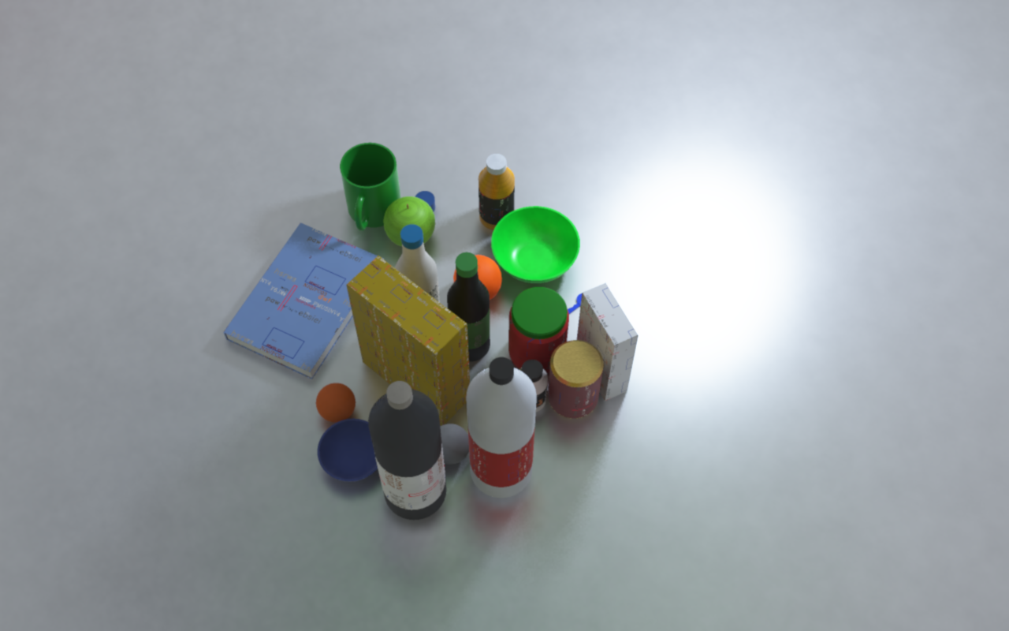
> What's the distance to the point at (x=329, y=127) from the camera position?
6.6 feet
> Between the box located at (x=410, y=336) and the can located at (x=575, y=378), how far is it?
0.8 feet
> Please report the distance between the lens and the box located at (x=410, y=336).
5.1 feet
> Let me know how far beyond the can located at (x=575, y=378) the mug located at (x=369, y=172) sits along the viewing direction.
0.9 feet
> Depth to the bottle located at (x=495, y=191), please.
6.0 feet
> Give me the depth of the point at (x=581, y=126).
6.6 feet
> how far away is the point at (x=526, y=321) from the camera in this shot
5.6 feet
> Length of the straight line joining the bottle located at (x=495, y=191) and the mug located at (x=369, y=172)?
0.8 feet
